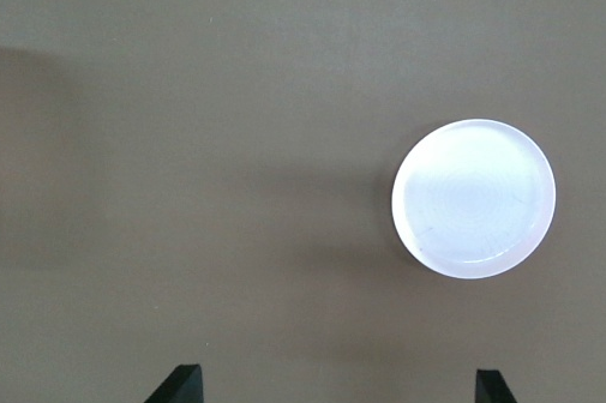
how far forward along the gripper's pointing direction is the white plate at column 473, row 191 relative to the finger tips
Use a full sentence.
The approach-axis offset between the TCP and the white plate at column 473, row 191 is 0.378 m.
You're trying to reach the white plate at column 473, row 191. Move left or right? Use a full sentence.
The white plate at column 473, row 191 lies to the gripper's right.
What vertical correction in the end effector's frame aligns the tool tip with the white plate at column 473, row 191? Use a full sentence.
The gripper's vertical error to the white plate at column 473, row 191, expressed in its own frame, is 0.038 m up.
